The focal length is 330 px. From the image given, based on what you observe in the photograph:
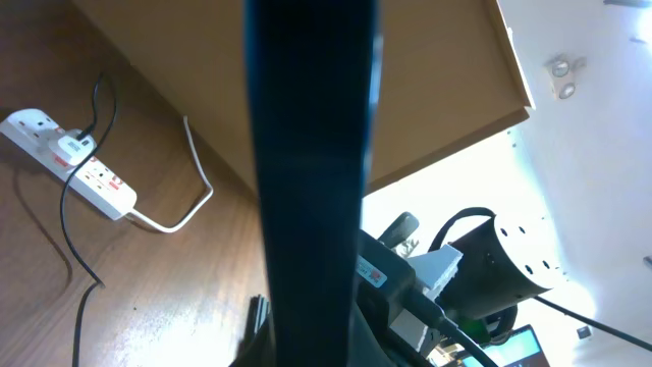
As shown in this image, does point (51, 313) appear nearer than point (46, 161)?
Yes

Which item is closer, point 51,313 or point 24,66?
point 51,313

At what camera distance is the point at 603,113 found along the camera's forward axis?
2.409 metres

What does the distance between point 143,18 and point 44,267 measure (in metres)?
0.606

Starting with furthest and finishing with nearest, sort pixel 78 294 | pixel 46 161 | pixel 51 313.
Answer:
pixel 46 161
pixel 78 294
pixel 51 313

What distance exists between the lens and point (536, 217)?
2.814 metres

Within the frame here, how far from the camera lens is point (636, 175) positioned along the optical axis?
2478mm

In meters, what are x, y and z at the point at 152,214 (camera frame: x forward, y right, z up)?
(0.629, -0.333, -0.058)

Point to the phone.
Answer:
[310, 174]

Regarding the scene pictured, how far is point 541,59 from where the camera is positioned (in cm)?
238.7

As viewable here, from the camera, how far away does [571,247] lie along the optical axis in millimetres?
2818

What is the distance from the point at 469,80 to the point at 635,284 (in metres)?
3.225

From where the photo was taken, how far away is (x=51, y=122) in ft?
1.661

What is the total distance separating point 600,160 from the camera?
2.521m

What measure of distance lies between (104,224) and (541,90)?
2.874 meters

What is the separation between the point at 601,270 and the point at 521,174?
3.739 ft

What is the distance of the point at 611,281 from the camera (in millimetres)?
2843

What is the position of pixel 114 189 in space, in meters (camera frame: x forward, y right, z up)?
(0.550, -0.355, -0.008)
